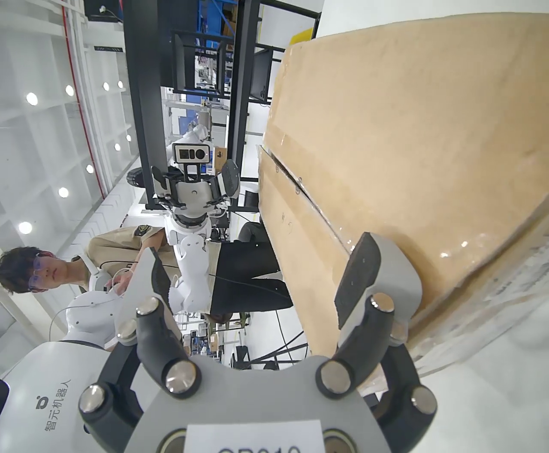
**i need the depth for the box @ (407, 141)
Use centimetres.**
approximately 8.7 centimetres

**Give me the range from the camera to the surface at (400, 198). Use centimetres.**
approximately 9.0 centimetres

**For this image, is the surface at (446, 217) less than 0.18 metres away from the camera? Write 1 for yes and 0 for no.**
1

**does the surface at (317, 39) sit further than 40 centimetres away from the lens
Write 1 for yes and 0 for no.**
0

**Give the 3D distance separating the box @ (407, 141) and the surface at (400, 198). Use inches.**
approximately 1.0 inches

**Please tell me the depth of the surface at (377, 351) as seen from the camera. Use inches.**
approximately 2.4 inches

